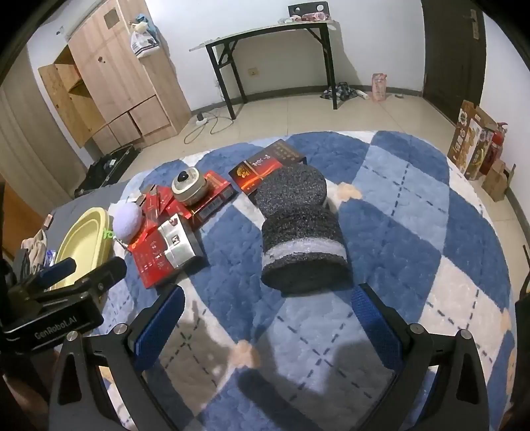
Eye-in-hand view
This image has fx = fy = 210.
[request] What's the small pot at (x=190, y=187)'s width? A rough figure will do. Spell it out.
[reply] two inches
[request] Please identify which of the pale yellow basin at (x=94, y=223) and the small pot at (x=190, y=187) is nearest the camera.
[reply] the small pot
